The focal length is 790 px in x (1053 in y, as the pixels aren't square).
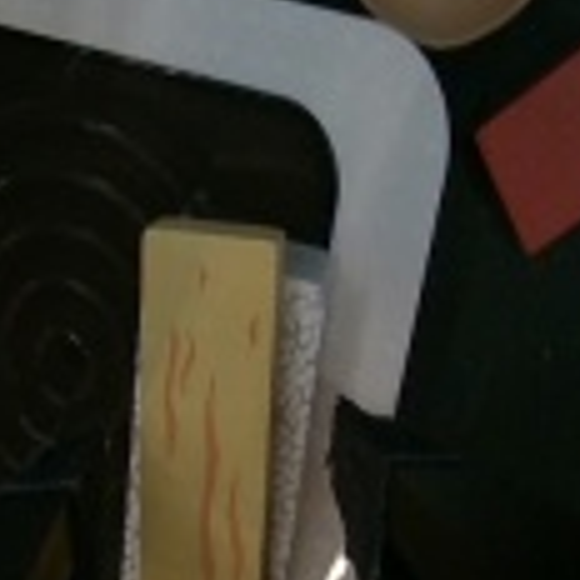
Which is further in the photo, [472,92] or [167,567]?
[472,92]

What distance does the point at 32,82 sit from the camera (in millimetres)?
177

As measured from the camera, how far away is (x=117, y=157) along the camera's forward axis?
0.584 ft

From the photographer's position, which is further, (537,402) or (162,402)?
(537,402)

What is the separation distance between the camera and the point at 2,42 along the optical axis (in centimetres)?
17.5

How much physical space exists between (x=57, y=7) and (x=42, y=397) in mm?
72

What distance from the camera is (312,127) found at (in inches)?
6.66

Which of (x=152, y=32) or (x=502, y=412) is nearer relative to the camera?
(x=152, y=32)

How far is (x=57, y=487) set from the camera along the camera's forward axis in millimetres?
111

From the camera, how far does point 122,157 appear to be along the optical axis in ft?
0.584

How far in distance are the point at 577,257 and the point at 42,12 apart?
0.127 metres

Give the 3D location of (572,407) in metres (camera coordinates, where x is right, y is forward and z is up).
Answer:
(0.067, 0.196, -0.021)

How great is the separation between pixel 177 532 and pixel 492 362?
0.089 meters

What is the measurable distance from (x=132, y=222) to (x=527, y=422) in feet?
0.335

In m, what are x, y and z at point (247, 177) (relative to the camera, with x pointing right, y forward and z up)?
(-0.010, 0.175, 0.018)

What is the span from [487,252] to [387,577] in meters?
0.084

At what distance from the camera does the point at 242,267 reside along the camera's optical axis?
0.139 metres

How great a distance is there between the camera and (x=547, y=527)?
0.323ft

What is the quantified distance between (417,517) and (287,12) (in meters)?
0.085

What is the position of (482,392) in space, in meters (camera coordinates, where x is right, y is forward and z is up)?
(0.046, 0.199, -0.019)

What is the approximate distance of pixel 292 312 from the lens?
0.498ft
